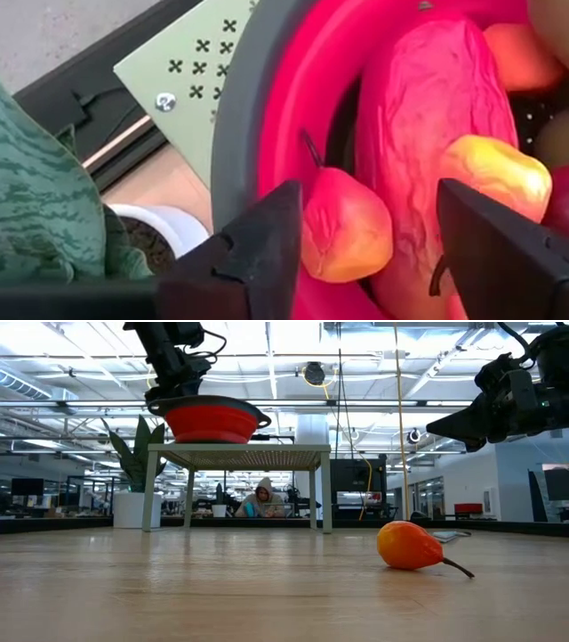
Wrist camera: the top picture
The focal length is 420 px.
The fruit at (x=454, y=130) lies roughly 4cm from the fingertips.
